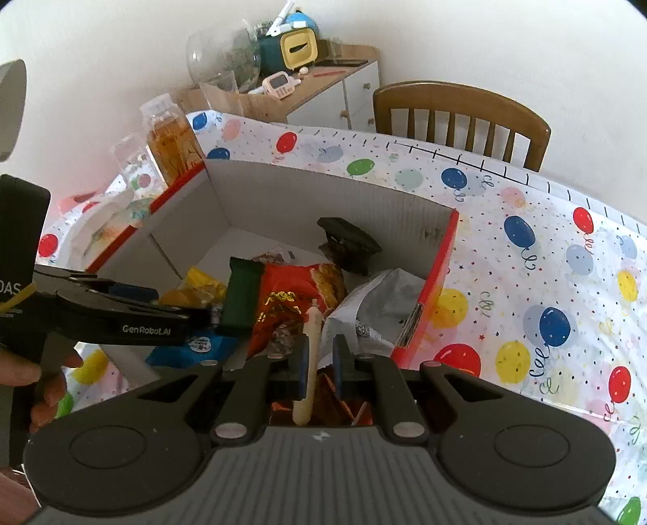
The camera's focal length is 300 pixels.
Q1. How far into the scene is the point at (227, 308), counting from the camera?
A1. Approx. 10.7in.

Q2. How far into the scene is the point at (565, 343), counting from the camera?
A2. Approx. 8.6in.

Q3. How far into the scene is the point at (409, 107), counting from the camera?
A3. Approx. 25.9in.

